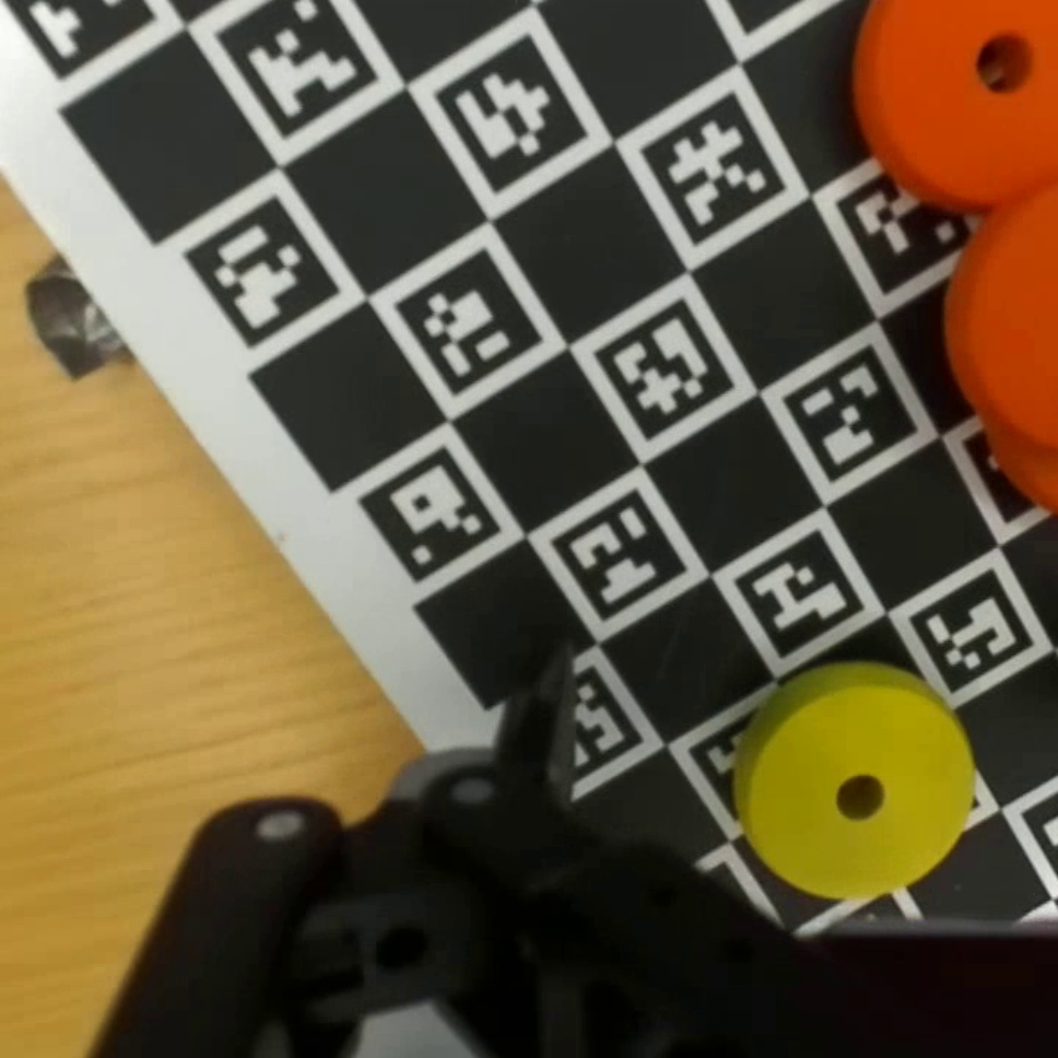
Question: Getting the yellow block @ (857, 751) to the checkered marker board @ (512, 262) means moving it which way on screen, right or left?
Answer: left

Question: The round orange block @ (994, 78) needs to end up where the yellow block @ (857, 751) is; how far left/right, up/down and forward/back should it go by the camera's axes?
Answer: left 0.016 metres, down 0.094 metres, forward 0.015 metres

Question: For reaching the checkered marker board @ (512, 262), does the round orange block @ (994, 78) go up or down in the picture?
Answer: down

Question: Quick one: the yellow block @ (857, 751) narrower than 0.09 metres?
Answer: yep

